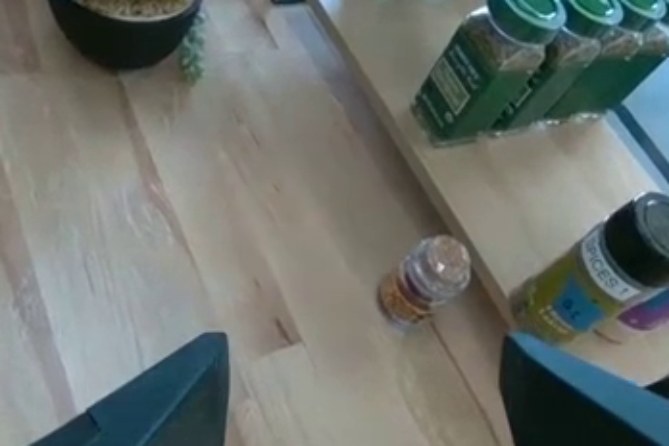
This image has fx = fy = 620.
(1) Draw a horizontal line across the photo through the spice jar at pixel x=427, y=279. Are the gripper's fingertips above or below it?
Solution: below
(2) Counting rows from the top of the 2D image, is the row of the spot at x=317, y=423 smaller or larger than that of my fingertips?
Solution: larger
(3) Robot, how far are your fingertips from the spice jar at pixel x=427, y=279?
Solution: ~254 mm
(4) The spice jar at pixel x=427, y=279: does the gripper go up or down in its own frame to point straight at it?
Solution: down
